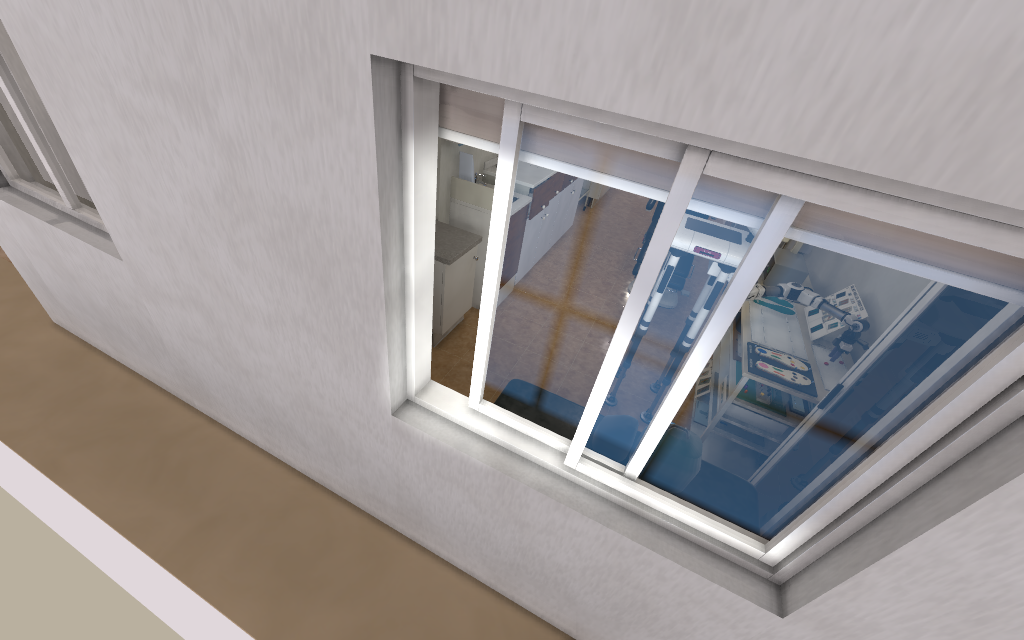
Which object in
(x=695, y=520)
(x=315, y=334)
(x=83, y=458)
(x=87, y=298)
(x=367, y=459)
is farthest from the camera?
(x=87, y=298)

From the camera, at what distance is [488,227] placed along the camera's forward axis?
3.060 meters

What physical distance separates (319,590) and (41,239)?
2239 mm

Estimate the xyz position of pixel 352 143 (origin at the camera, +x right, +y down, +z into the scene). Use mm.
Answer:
(-361, -400, 909)

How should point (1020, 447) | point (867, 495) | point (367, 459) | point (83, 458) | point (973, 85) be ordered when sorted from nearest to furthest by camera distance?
1. point (973, 85)
2. point (1020, 447)
3. point (867, 495)
4. point (367, 459)
5. point (83, 458)

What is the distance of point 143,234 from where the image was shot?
5.086 ft

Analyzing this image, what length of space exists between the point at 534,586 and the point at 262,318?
1.513 metres

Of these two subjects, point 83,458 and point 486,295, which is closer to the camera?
point 486,295

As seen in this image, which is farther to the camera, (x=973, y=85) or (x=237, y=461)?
(x=237, y=461)

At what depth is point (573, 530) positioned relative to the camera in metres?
1.325

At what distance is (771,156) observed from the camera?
66.9 centimetres

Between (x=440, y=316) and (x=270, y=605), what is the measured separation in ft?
5.811

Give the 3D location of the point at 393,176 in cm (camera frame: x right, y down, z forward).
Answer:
(-28.9, -35.0, 97.7)

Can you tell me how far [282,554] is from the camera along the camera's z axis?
184.1cm

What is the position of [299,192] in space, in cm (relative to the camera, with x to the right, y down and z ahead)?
(-56.3, -33.8, 106.3)

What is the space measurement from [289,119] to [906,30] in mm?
1113

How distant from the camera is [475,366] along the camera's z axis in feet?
4.425

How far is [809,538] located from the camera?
1065mm

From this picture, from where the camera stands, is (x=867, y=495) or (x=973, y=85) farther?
(x=867, y=495)

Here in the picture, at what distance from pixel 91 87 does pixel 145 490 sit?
5.890 ft

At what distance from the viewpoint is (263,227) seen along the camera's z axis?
1.206 metres

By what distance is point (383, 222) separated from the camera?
1007 millimetres

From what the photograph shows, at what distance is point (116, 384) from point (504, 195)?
9.344 feet
